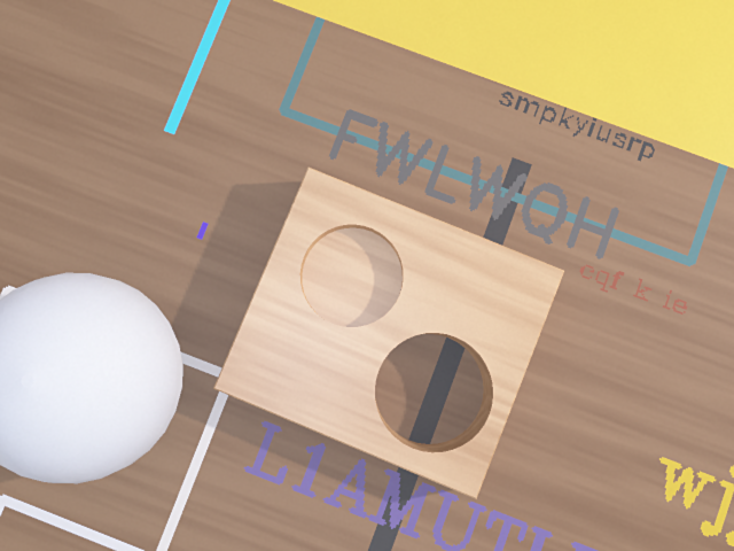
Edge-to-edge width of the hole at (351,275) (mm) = 36 mm
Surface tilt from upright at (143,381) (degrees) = 33°
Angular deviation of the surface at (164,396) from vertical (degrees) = 15°
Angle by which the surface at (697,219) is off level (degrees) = 0°
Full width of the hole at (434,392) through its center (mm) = 40 mm
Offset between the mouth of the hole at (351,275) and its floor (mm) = 7 mm
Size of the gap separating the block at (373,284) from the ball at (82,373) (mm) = 10 mm
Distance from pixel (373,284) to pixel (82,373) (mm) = 101 mm
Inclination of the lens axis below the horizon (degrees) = 84°
